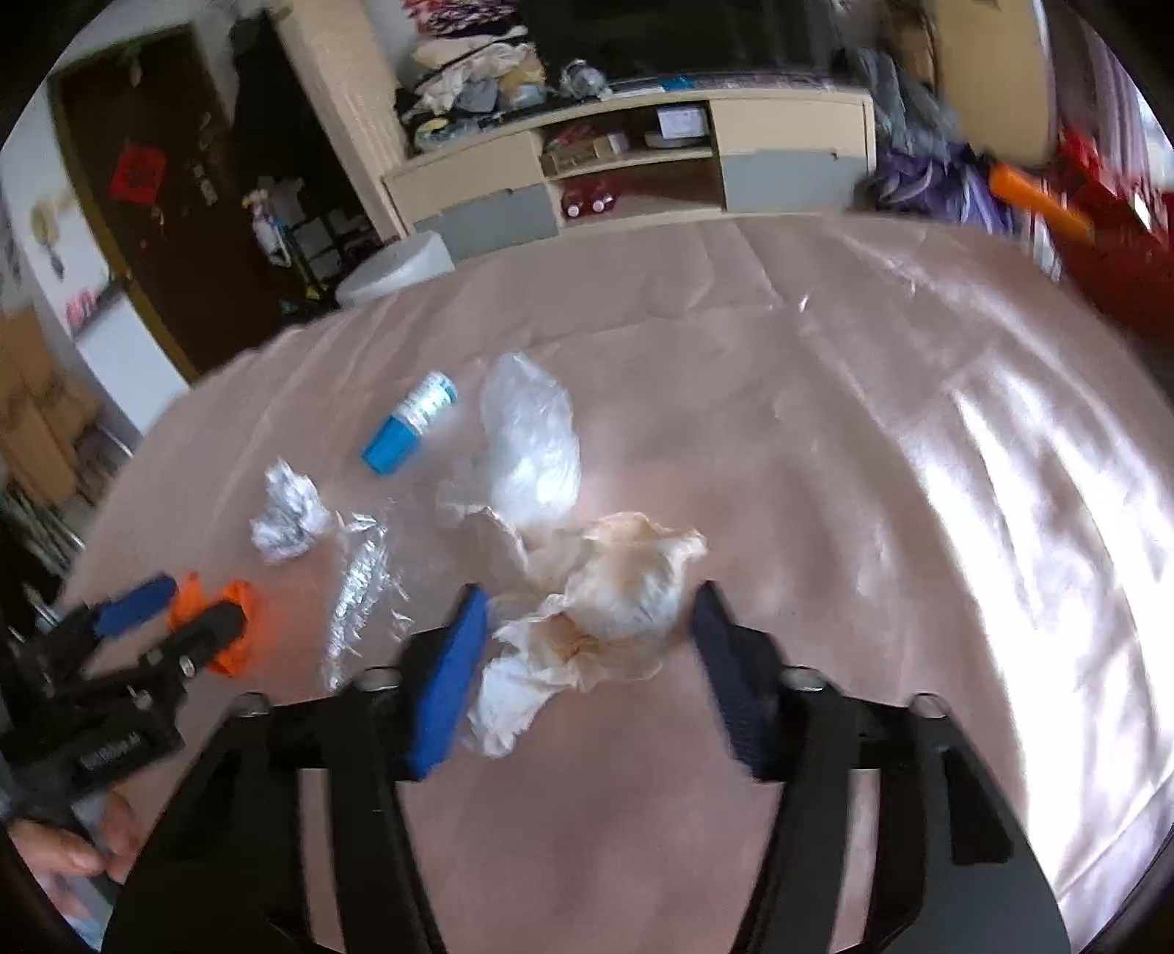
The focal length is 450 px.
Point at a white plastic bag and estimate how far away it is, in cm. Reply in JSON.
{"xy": [532, 440], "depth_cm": 13.1}
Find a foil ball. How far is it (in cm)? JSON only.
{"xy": [288, 509], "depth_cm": 16.4}
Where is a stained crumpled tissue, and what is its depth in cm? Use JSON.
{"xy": [609, 602], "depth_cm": 11.0}
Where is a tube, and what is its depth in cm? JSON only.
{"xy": [409, 431], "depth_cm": 19.8}
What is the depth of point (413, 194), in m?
1.111
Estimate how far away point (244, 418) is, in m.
0.296
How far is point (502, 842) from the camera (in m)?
0.091
